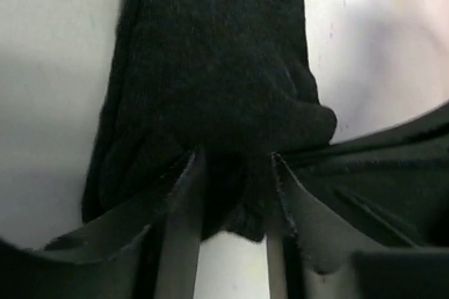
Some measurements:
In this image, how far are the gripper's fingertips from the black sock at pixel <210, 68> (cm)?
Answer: 3.3 cm.
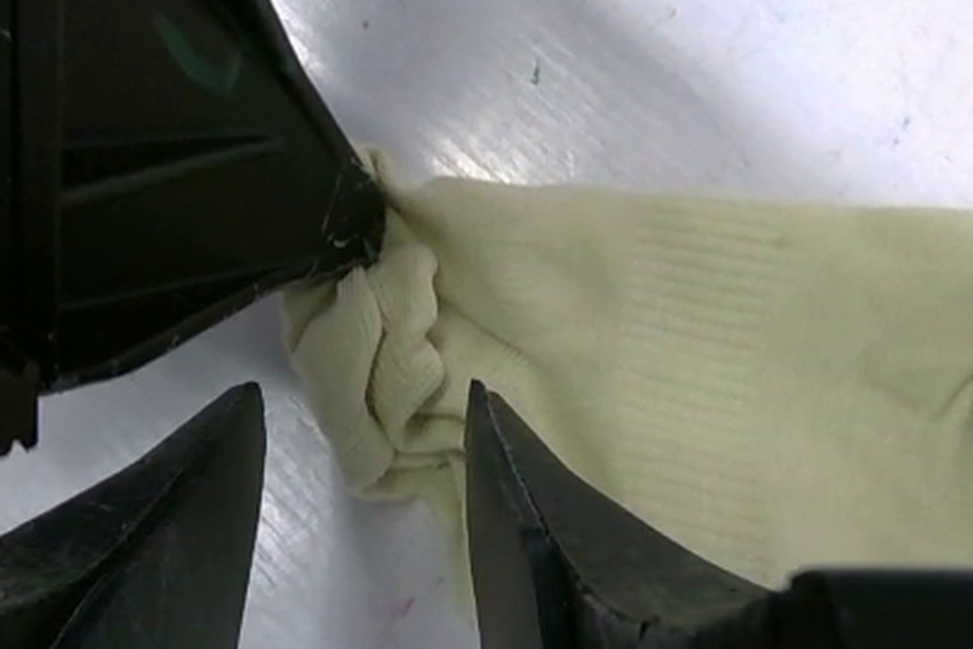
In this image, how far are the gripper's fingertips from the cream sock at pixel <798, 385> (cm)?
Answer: 7.5 cm.
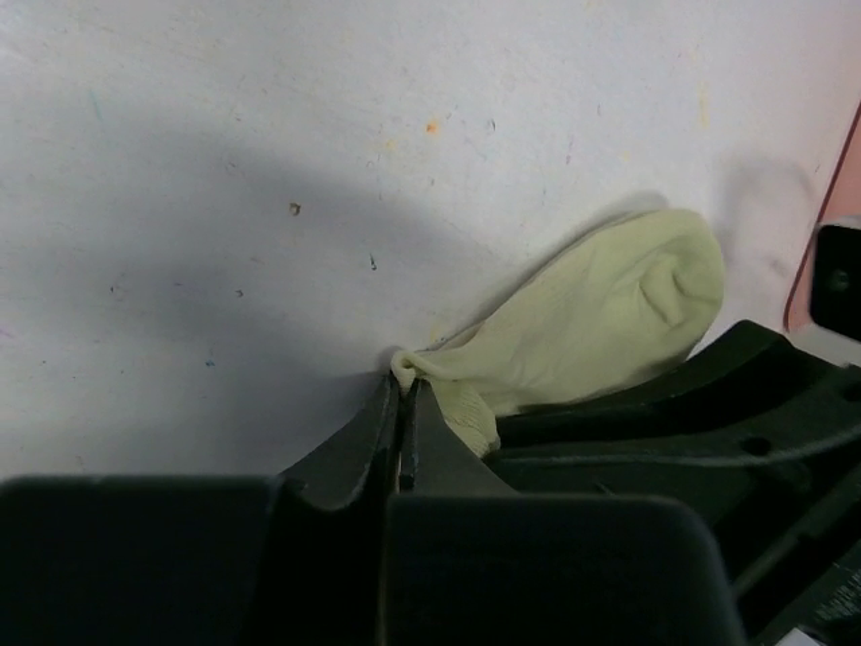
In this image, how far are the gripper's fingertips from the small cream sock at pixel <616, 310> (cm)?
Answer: 9.4 cm.
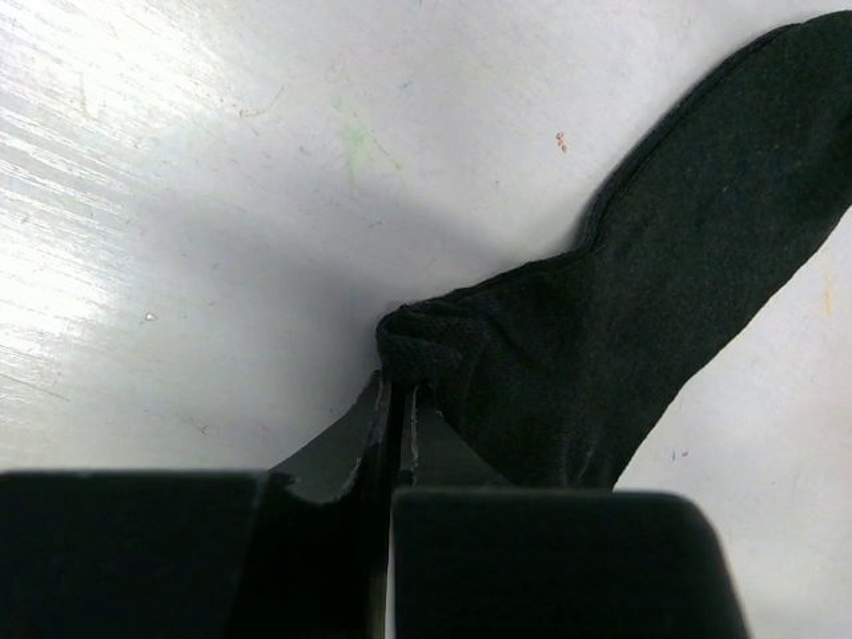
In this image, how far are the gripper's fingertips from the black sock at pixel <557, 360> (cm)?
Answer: 5.5 cm.
